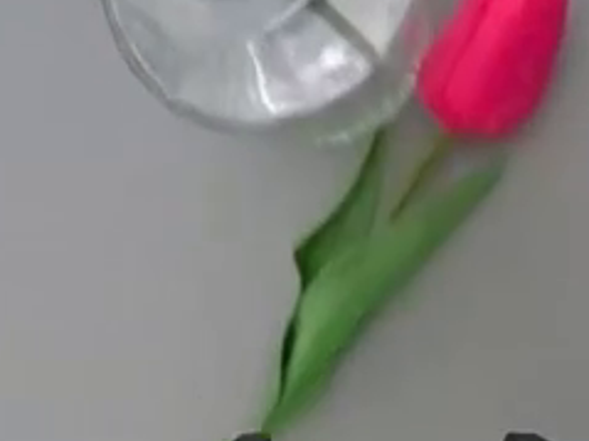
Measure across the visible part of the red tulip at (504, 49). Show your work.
True size ≈ 3.0 cm
Edge pixels: (450, 23), (549, 72)
Apparent size = √((549 − 450)² + (72 − 23)²) = 110 px
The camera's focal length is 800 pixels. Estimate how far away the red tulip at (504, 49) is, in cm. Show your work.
Depth = focal length × true size ÷ apparent size = 800 × 3.0 ÷ 110 = 21.8 cm
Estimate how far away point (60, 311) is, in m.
0.258
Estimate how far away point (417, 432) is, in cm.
23.4
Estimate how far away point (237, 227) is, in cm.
24.4
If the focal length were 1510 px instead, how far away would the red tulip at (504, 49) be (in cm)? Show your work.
Depth = focal length × true size ÷ apparent size = 1510 × 3.0 ÷ 110 = 41.2 cm
